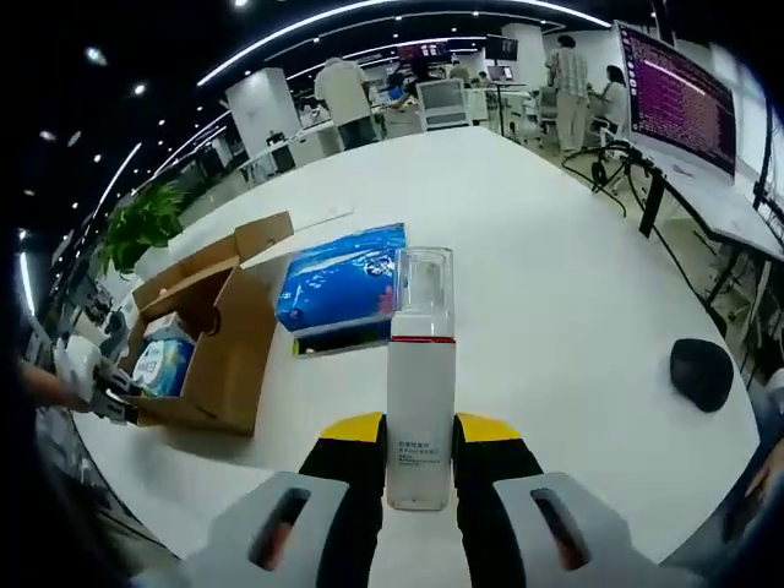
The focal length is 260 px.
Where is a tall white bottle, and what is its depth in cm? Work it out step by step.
Position in the image: (420, 392)
Endpoints: (387, 377), (454, 379)
Size in pixels = √((454 − 387)² + (379 − 377)²) = 67 px
True size ≈ 2.7 cm
Depth = focal length × true size ÷ size in pixels = 260 × 2.7 ÷ 67 = 10.5 cm
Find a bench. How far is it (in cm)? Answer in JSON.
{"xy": [551, 282], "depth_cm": 24.5}
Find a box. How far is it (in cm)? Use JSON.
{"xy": [202, 337], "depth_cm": 16.3}
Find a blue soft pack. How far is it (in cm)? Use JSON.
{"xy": [341, 284], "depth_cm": 21.7}
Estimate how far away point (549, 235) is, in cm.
29.6
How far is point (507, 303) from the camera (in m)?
0.240
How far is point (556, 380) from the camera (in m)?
0.177
